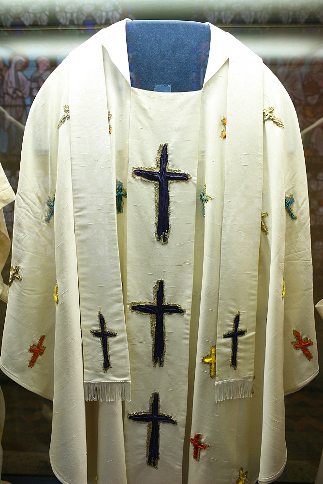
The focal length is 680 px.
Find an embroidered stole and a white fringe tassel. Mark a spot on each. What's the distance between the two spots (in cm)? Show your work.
Embroidered stole: pixel (98, 233), depth ≈ 180.6 cm
White fringe tassel: pixel (107, 391), depth ≈ 182.8 cm
Offset across the image ≈ 42.6 cm
Depth offset = 182.8 − 180.6 = 2.2 cm
Total distance = √(offset across the image² + depth offset²) = √(42.6² + 2.2²) = 42.7 cm
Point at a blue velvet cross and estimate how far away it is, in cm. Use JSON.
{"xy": [161, 189], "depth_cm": 186.4}
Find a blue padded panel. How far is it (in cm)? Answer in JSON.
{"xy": [167, 54], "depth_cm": 187.4}
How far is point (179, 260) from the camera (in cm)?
188.0
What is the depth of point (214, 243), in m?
1.839
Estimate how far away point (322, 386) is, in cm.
224.1
